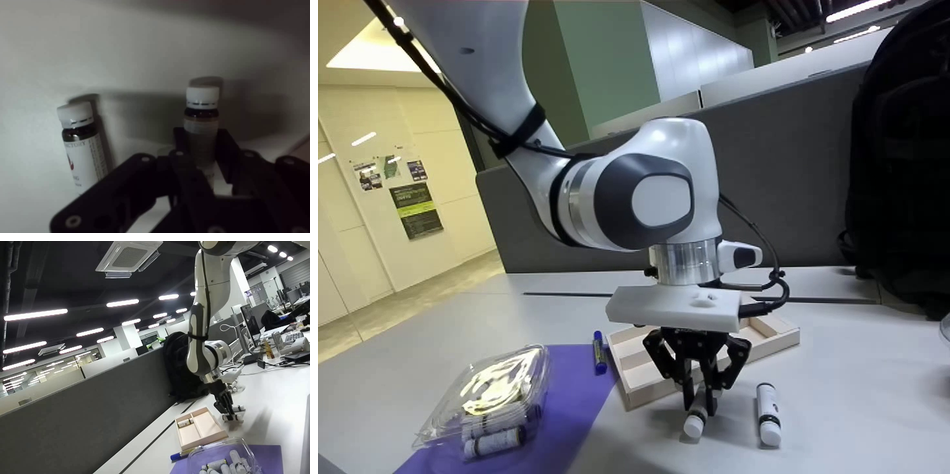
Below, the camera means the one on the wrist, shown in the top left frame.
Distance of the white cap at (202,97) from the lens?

~15.2 centimetres

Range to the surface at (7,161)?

~17.9 centimetres

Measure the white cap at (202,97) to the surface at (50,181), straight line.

~13.2 centimetres

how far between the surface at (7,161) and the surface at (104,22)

~12.5 centimetres

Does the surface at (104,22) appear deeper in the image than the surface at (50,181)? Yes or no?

no

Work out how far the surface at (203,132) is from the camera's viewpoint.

~15.4 centimetres

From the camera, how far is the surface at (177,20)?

~16.2 centimetres

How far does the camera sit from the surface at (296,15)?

~16.5 centimetres

